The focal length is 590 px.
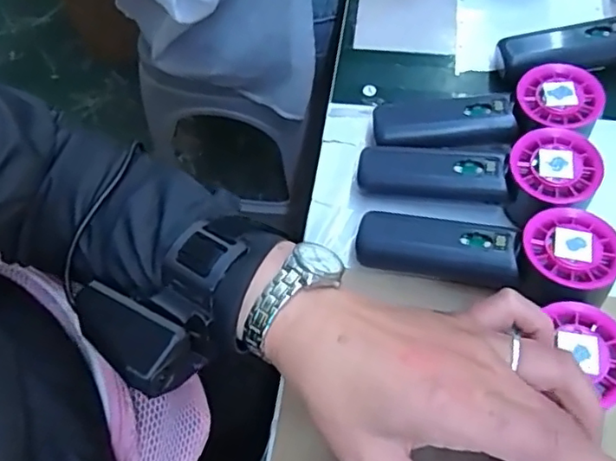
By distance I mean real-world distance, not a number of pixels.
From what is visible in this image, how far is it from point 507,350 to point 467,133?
0.580ft

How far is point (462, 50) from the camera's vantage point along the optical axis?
478 mm

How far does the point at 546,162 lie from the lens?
14.34 inches

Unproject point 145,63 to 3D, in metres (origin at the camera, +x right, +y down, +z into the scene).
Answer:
(-0.242, -0.254, 0.879)

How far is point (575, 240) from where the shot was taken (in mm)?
338

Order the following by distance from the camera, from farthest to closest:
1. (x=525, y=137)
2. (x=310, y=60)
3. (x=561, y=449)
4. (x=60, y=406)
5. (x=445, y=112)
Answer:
1. (x=310, y=60)
2. (x=445, y=112)
3. (x=525, y=137)
4. (x=60, y=406)
5. (x=561, y=449)

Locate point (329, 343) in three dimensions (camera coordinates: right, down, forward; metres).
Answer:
(0.011, 0.051, 0.276)

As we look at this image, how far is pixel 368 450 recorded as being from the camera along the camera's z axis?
0.271 meters

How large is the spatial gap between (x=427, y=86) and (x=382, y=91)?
0.037 m

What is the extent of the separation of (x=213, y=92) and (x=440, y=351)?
0.673 meters

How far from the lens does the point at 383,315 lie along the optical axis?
29.1 centimetres

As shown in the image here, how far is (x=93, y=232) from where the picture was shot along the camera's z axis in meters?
0.325

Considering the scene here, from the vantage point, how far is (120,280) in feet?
1.076

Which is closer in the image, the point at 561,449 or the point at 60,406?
the point at 561,449

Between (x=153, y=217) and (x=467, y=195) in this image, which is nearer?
(x=153, y=217)

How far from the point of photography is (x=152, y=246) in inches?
12.52

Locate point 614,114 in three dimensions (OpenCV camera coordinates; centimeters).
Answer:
(24.1, -9.1, 43.9)

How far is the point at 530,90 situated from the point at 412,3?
0.169 metres

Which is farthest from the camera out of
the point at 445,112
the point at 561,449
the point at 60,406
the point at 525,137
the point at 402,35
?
the point at 402,35

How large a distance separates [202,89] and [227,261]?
0.612m

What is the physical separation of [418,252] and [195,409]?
0.621 ft

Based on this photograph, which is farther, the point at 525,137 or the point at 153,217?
the point at 525,137

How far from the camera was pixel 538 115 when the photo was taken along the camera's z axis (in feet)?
1.267
